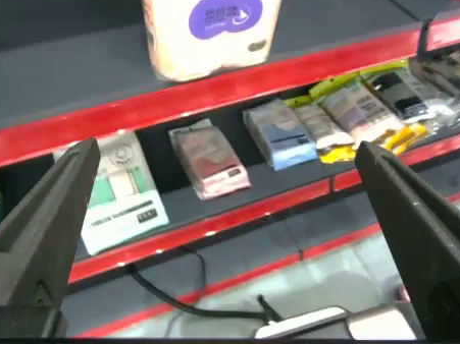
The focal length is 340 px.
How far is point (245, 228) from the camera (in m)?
1.131
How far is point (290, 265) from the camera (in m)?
1.142
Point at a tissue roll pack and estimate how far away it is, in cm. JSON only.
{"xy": [210, 14], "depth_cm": 34.0}
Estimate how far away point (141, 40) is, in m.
0.452
